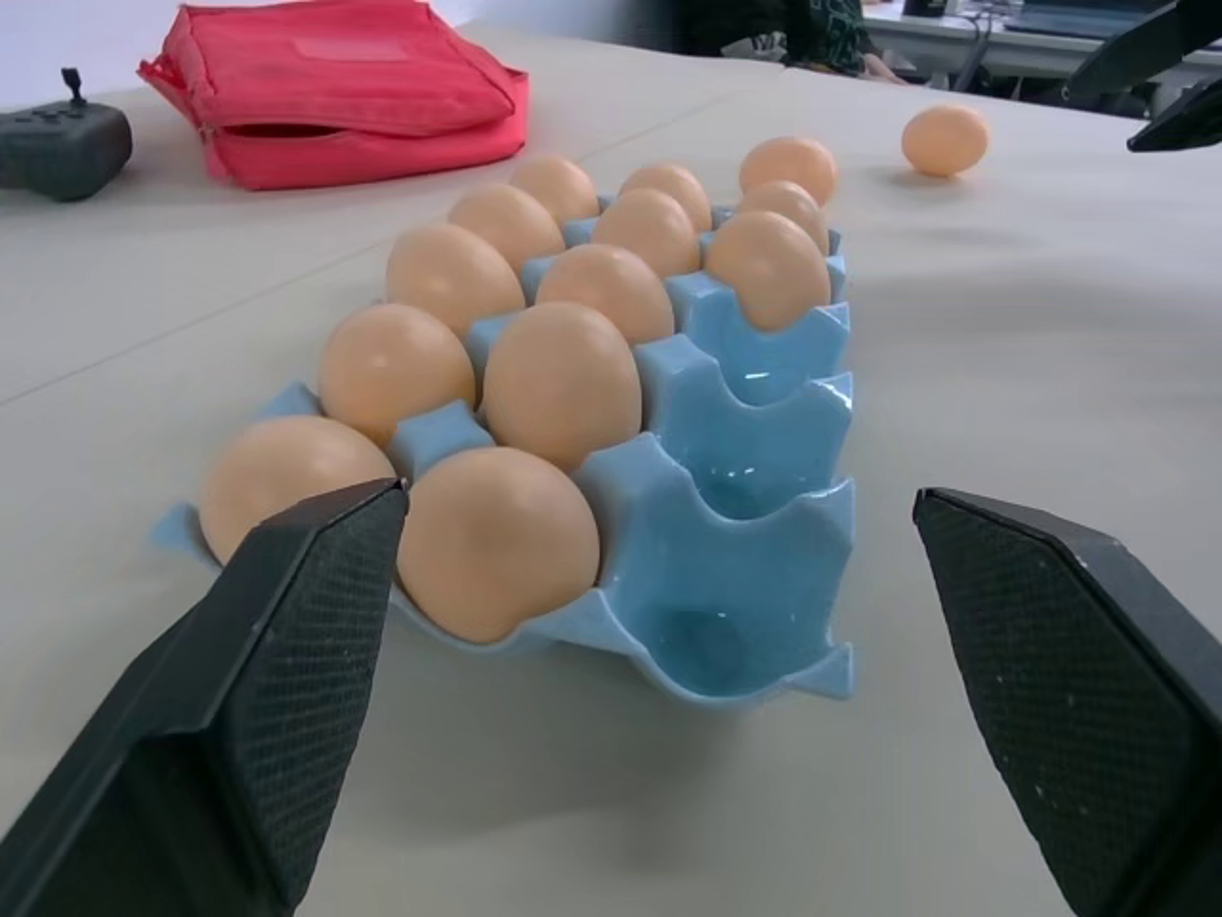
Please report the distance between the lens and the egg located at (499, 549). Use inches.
5.2 inches
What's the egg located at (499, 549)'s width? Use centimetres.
3.6 centimetres
